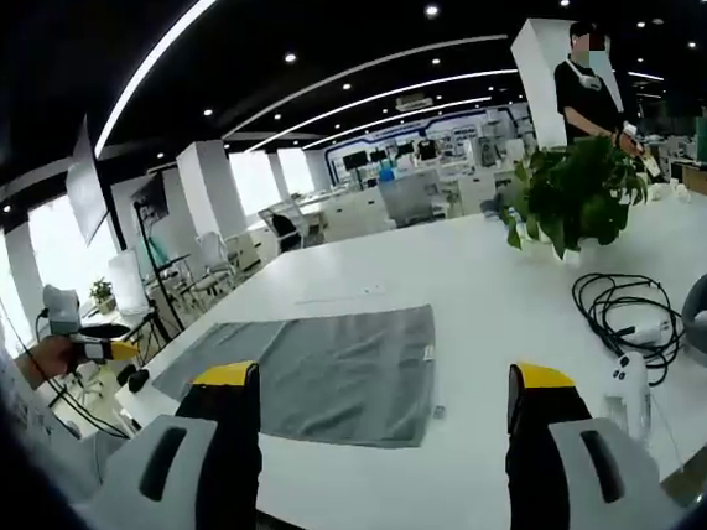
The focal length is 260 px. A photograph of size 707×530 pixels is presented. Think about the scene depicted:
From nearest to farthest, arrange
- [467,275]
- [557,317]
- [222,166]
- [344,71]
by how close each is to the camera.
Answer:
[557,317], [467,275], [344,71], [222,166]

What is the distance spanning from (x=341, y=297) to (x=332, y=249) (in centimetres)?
54.0

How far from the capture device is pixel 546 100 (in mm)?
2052

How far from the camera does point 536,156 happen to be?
1.440ft

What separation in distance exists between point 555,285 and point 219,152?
5450mm

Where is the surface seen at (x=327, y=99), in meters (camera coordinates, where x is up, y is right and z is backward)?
(3.355, -0.603, -4.583)

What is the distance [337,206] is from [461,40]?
10.645 feet

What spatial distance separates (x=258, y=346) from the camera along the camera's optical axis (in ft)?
1.97

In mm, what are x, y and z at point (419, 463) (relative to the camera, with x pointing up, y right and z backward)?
(-240, 71, -240)

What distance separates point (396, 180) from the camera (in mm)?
2552

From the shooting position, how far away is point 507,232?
79.1cm

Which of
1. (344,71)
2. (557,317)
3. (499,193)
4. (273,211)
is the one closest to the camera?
(557,317)

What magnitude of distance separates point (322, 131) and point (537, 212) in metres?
6.11

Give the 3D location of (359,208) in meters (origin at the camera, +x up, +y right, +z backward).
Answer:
(0.649, 0.068, -2.979)

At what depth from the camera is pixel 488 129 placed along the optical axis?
193.70 inches

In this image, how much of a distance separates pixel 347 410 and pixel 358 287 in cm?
43.2

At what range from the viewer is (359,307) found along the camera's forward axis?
0.65 m

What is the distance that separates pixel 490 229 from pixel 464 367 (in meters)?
0.66

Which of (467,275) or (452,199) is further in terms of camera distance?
(452,199)

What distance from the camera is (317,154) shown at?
577.4cm

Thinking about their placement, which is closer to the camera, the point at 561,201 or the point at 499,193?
the point at 561,201

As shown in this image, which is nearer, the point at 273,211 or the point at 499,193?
the point at 499,193

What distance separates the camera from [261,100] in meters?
3.63
